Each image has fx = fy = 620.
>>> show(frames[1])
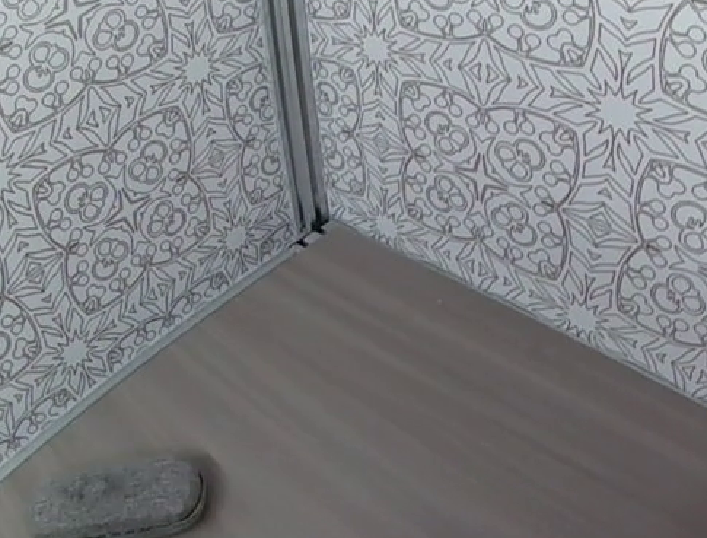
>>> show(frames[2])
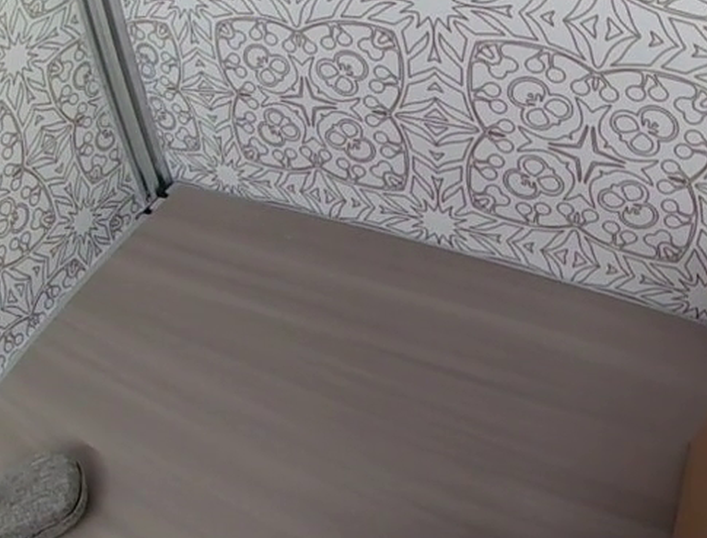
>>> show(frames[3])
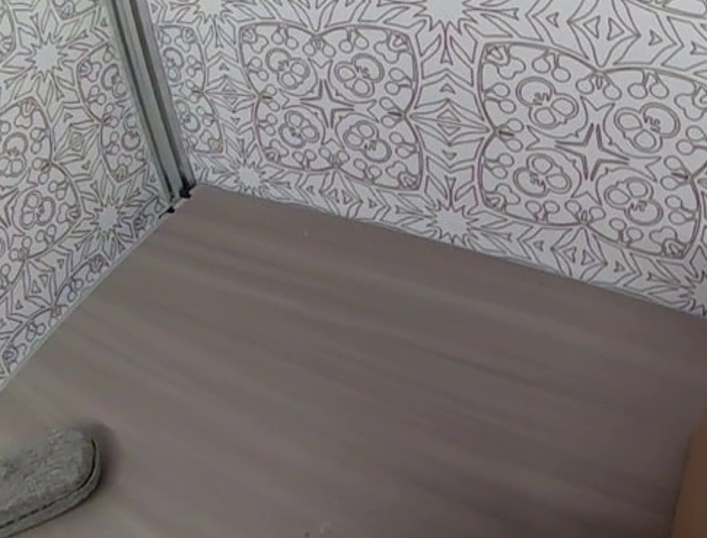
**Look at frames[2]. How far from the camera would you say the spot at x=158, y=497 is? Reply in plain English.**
Somewhere near 38.8 cm.

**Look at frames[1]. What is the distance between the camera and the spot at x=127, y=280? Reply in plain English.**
Depth: 60.3 cm.

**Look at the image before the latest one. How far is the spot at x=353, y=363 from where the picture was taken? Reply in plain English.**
Somewhere near 45.2 cm.

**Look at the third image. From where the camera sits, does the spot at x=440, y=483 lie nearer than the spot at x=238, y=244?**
yes

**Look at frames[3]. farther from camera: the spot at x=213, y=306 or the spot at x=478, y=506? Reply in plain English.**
The spot at x=213, y=306 is further away.

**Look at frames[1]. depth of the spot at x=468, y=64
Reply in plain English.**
That's 49.8 cm.

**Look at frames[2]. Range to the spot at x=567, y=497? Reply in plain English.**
Approximately 34.9 cm.

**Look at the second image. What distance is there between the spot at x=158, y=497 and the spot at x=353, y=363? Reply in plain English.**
I'd say 17.5 cm.

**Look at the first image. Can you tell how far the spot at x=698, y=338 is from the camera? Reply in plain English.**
45.4 cm or so.

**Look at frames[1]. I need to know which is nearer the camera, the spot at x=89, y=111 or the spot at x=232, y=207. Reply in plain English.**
It's the spot at x=89, y=111.

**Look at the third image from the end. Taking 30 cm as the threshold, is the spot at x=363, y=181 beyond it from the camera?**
yes

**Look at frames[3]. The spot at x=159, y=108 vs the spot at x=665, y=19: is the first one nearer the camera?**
no

